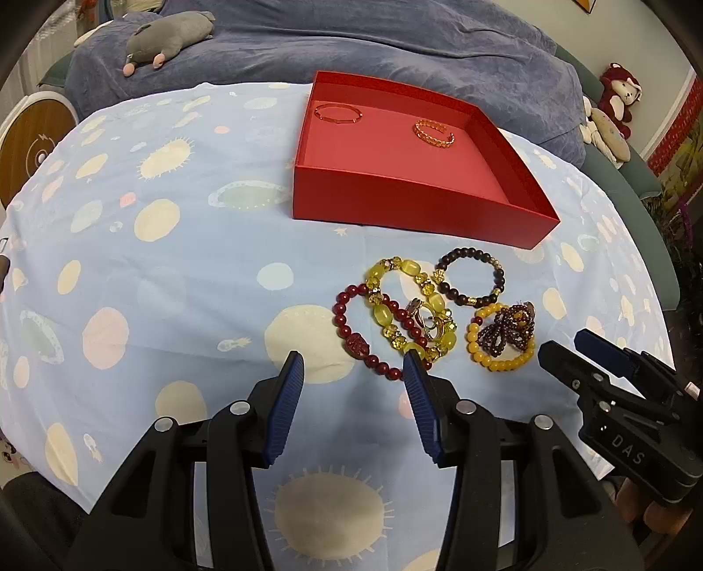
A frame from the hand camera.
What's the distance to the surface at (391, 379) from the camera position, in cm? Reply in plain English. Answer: It's 15.2 cm away.
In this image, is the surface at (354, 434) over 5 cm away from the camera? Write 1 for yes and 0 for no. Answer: 1
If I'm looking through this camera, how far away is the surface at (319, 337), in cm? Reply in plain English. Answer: 15.8 cm.
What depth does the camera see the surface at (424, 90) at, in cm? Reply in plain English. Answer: Somewhere near 29.5 cm.
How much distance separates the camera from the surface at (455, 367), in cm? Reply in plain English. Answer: About 16.4 cm from the camera.
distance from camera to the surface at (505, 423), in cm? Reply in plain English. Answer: The surface at (505, 423) sits about 7.0 cm away.
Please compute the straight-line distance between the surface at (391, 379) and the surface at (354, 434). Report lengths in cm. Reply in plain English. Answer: Estimated: 3.9 cm.
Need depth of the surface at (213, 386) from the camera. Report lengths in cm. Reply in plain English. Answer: That's 13.1 cm.
